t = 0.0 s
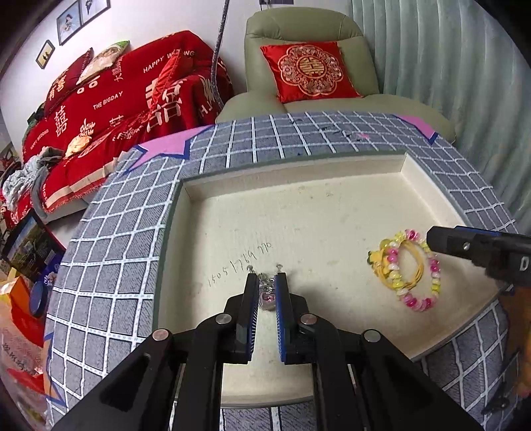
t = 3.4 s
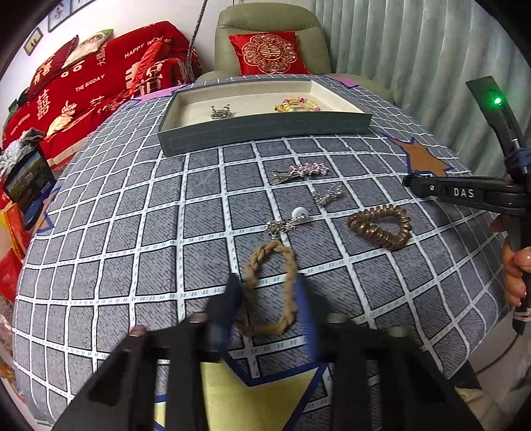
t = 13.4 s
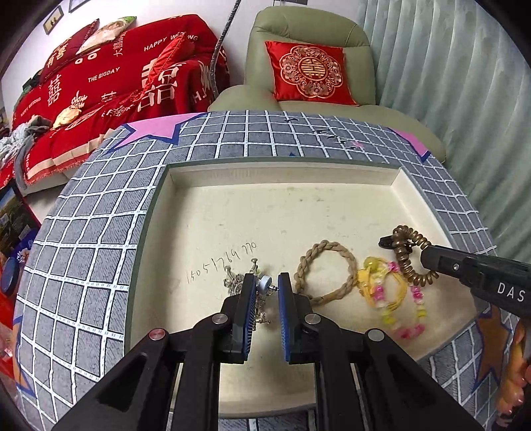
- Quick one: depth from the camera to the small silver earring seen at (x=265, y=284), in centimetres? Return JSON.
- {"answer_cm": 12.6}
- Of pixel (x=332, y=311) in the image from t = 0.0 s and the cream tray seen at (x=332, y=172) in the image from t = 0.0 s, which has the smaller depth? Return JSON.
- {"answer": "pixel (x=332, y=311) in the image from t = 0.0 s"}
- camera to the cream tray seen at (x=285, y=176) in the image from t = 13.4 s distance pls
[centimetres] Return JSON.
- {"answer_cm": 22.1}
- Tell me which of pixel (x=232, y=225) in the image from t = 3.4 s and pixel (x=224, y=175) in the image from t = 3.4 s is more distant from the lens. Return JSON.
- {"answer": "pixel (x=224, y=175) in the image from t = 3.4 s"}
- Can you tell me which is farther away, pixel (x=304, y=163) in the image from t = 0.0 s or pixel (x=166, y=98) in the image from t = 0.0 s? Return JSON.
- {"answer": "pixel (x=166, y=98) in the image from t = 0.0 s"}
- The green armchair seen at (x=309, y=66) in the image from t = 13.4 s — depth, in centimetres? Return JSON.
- {"answer_cm": 72.7}
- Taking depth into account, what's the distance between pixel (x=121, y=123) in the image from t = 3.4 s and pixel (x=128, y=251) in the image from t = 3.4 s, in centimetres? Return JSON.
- {"answer_cm": 37.1}
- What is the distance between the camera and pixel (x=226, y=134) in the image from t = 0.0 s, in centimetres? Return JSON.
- {"answer_cm": 35.4}
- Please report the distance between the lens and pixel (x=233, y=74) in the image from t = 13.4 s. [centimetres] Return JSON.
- {"answer_cm": 114.8}
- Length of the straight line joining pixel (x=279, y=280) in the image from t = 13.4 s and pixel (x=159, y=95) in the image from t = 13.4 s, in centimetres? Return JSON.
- {"answer_cm": 83.4}
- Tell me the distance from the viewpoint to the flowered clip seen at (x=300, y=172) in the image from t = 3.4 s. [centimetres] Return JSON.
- {"answer_cm": 19.1}
